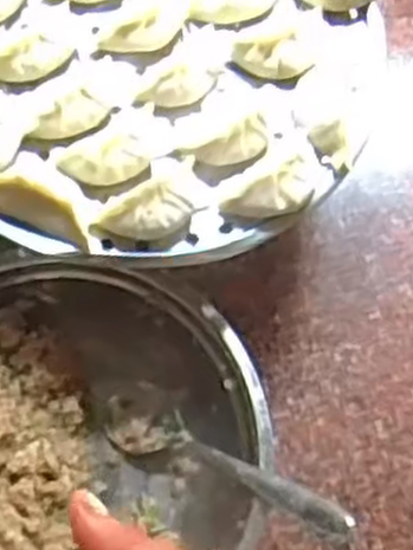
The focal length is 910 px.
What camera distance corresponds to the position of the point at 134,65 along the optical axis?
550 millimetres

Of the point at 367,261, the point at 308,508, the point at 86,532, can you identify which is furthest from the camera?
the point at 367,261

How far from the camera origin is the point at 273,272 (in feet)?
2.095

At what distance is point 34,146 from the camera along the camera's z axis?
527 millimetres

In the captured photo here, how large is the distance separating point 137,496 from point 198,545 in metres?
0.050

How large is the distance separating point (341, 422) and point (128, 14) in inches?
11.61

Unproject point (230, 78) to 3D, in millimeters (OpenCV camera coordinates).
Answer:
(15, -121, 557)

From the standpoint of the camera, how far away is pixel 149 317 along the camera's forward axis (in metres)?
0.589

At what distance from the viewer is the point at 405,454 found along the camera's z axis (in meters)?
0.602

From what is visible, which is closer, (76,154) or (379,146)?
(76,154)

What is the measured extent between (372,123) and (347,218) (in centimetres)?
7.8

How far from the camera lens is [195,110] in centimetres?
55.3

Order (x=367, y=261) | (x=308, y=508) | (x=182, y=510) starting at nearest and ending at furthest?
(x=308, y=508)
(x=182, y=510)
(x=367, y=261)

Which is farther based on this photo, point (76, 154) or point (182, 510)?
point (182, 510)

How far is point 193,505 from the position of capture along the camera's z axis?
568 millimetres

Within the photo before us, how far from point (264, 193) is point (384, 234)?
0.174m

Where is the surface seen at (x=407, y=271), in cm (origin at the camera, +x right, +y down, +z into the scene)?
(13.8, -0.3, 64.6)

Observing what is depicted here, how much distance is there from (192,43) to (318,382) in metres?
0.237

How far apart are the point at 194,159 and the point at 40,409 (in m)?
0.181

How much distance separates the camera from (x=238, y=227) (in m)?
0.522

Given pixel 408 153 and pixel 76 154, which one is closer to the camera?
pixel 76 154

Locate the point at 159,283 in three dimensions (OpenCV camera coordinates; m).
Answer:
(-0.030, 0.005, 0.571)

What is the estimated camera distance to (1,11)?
55.1 cm
